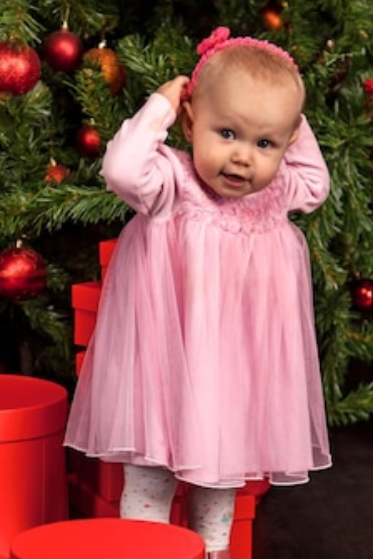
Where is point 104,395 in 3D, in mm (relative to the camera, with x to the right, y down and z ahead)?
(-127, 178, 2372)

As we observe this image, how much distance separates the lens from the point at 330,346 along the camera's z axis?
3.26 m

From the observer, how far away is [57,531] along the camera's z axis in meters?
2.04

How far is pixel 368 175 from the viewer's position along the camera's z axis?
3305mm

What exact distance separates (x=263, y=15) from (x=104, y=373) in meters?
1.22

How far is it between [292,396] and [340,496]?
778 mm

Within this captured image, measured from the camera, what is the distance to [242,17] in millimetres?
3326

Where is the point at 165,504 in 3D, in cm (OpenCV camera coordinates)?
(-3, 36, 247)

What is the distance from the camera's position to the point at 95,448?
7.82 ft

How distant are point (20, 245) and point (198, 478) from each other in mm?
896

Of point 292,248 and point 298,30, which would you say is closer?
point 292,248

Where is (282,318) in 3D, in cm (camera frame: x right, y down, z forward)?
(15, 6, 241)

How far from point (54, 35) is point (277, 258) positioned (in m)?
0.84

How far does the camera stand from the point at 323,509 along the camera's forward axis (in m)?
3.03

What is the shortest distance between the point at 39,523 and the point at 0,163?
821mm

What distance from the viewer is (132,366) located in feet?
7.65

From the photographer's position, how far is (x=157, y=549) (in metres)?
1.97

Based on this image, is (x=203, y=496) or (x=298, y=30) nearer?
(x=203, y=496)

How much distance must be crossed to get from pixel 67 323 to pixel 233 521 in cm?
74

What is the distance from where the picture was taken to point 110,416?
7.73ft

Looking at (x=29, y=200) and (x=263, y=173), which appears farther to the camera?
(x=29, y=200)
